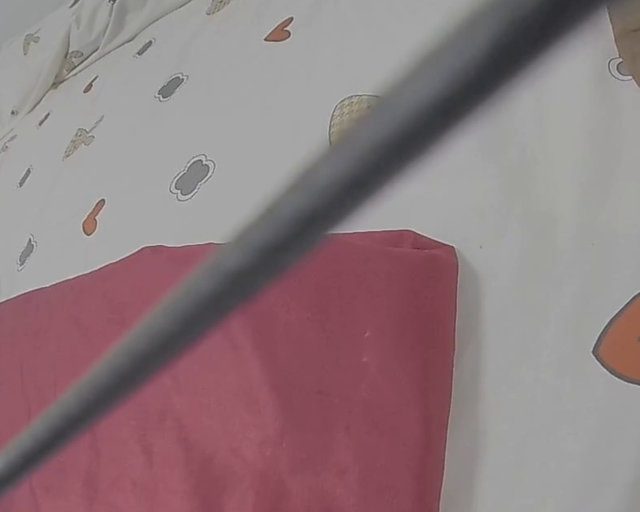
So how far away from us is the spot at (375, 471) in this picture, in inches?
5.7 inches from the camera.

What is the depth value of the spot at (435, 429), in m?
Its depth is about 0.146 meters.

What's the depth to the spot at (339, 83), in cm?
Close to 33.6 centimeters.

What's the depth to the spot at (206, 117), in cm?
40.2 centimeters, roughly.

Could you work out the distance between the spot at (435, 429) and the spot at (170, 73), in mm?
Somewhere around 521 millimeters.

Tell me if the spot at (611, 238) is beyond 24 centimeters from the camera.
Nope

